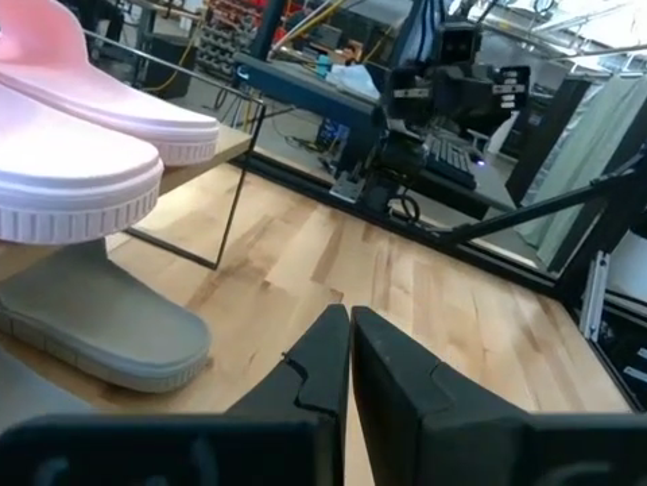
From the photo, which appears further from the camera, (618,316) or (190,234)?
(618,316)

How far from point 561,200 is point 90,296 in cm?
69.3

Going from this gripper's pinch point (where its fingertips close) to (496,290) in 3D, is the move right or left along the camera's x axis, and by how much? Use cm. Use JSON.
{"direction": "right", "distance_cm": 26.1}

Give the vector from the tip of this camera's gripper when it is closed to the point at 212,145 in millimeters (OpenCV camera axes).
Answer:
(-75, -80, 155)

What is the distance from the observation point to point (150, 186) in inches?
6.97

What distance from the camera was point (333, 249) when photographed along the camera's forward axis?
597mm

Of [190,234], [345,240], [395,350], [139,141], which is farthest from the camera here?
[345,240]

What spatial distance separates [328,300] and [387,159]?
34.8 centimetres

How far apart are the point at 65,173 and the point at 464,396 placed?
0.481 ft

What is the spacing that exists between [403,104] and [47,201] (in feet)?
1.71

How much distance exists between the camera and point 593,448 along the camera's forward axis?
0.117 feet

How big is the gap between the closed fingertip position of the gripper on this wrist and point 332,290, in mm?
392

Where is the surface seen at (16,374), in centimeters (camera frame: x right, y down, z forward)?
(-18.3, 7.8, 25.2)

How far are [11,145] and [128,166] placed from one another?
0.139 ft

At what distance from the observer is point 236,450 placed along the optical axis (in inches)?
1.36

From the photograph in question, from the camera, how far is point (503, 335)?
55.9 centimetres

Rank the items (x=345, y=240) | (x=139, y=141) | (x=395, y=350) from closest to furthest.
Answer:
(x=395, y=350), (x=139, y=141), (x=345, y=240)

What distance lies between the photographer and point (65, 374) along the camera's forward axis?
0.951 feet

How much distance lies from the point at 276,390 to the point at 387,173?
28.27 inches

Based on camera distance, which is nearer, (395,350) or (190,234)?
(395,350)

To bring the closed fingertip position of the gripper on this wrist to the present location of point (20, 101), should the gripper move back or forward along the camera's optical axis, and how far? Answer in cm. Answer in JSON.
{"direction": "forward", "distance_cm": 8.9}

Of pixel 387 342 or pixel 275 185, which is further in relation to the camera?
pixel 275 185

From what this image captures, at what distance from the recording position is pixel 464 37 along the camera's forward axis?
0.55m

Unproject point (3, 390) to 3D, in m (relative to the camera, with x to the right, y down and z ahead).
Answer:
(-0.183, 0.084, 0.240)

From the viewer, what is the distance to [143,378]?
290 mm

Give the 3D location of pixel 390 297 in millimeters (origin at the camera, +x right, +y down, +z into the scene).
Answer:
(81, 67, 539)

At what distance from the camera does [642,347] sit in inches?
28.87
